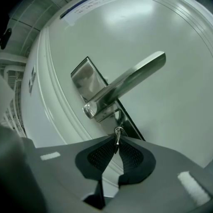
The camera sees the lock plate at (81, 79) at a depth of 13.6 cm.
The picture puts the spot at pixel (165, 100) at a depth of 9.5 cm.
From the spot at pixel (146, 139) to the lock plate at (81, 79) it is 21.1 cm.
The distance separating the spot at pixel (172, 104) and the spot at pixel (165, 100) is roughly 2.1 cm.
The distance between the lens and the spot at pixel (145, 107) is 11.3 cm.
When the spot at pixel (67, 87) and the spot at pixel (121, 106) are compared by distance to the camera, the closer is the spot at pixel (121, 106).
